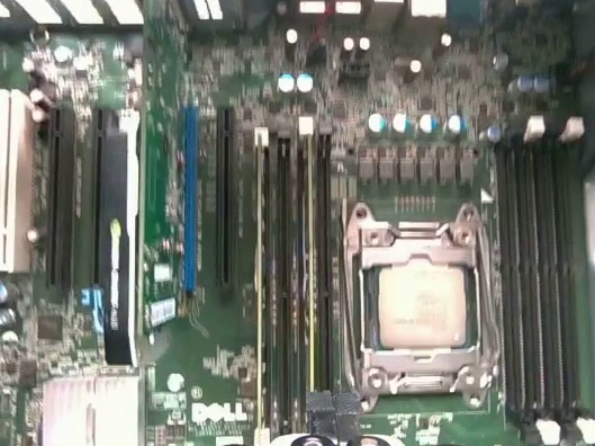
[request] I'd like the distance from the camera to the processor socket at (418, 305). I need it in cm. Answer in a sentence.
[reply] Looking through the camera, the processor socket at (418, 305) is about 21.7 cm away.
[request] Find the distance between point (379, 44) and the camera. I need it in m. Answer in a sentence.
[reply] Seen from the camera, point (379, 44) lies at a depth of 0.238 m.
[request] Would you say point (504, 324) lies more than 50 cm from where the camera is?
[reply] no
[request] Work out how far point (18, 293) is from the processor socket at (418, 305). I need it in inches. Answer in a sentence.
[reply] The distance from point (18, 293) to the processor socket at (418, 305) is 7.7 in.
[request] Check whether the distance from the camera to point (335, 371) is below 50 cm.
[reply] yes
